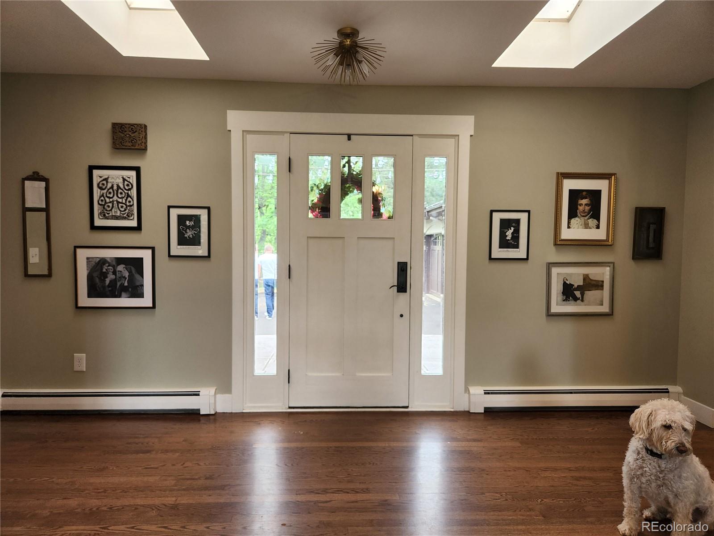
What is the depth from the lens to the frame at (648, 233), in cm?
361.6
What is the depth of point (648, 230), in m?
3.596
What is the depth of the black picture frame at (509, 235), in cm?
356.9
